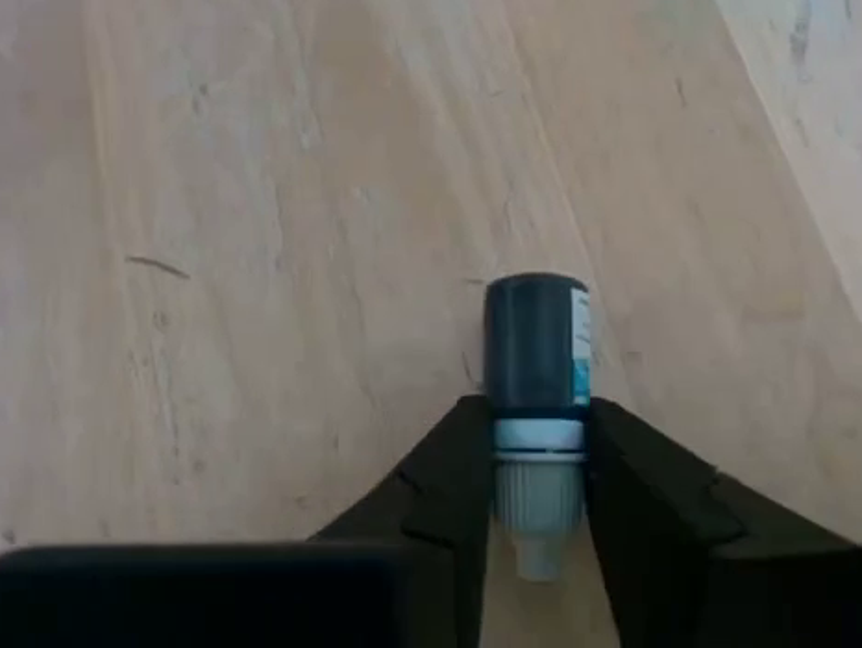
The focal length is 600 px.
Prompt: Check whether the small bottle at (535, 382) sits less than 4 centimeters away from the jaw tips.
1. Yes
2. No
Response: 1.

